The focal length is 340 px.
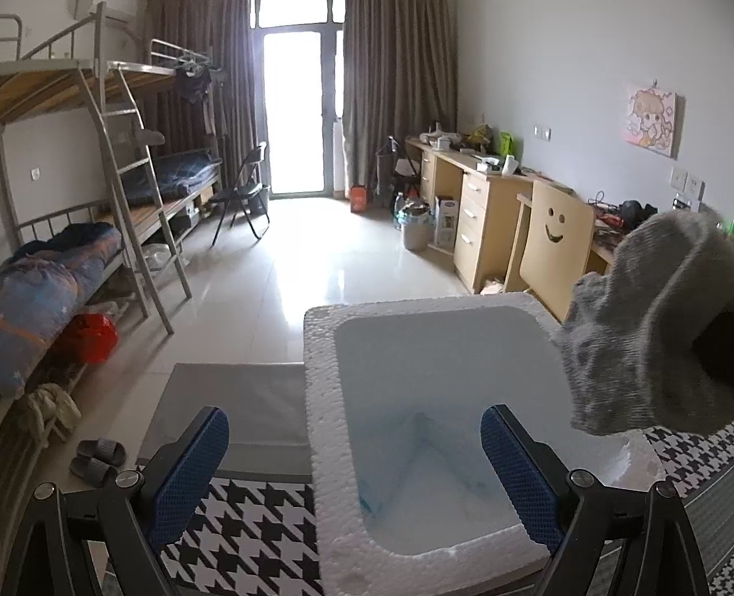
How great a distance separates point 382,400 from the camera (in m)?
0.23

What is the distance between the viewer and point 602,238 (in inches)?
34.33

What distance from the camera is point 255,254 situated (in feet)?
7.82

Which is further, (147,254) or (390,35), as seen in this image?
(390,35)

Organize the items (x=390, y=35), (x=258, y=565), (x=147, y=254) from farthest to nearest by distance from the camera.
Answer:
(x=390, y=35), (x=147, y=254), (x=258, y=565)

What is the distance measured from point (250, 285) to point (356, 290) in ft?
2.18

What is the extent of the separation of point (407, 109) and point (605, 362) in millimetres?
3627

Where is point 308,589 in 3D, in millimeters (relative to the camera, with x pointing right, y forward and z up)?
(-42, 180, -219)

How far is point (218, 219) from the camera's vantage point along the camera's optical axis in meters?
2.95

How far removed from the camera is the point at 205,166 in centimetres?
271.4

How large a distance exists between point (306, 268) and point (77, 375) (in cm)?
155.7

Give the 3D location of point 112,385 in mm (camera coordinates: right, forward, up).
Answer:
(-1184, 1196, -393)

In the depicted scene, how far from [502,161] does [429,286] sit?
0.88m

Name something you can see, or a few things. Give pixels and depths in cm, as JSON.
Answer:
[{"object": "white foam box", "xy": [330, 480], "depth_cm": 11.7}, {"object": "counter", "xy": [264, 529], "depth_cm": 22.1}]

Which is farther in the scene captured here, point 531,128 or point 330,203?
point 330,203

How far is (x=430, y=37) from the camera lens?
2.68m

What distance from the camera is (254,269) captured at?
2187 millimetres

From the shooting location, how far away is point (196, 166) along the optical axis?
2691 millimetres
